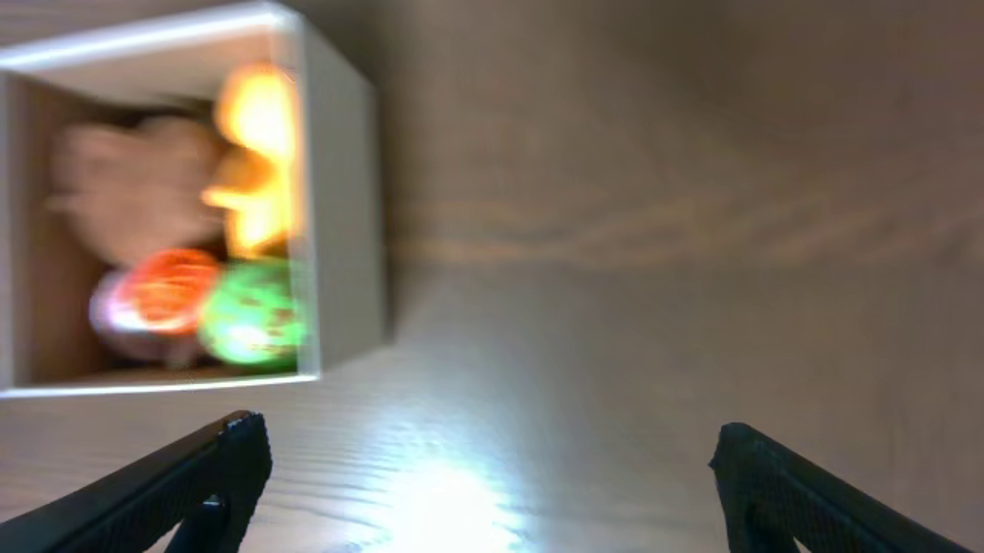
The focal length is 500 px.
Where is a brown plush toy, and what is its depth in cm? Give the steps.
Location: (131, 174)
Endpoints: (134, 131), (137, 263)
Size in pixels = sqrt((137 - 134)^2 + (263 - 131)^2) = 132 px
Real size: about 7.7 cm
Distance = focal length * real size / size in pixels = 500 * 7.7 / 132 = 29.2 cm
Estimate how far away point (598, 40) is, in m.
0.32
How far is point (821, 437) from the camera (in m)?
0.30
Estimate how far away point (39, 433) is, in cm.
38.1
